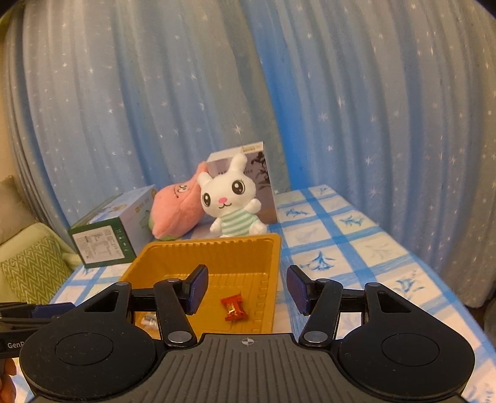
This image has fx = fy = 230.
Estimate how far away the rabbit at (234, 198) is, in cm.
48.9
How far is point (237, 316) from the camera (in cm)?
31.2
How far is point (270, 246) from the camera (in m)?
0.378
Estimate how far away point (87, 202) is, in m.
1.020
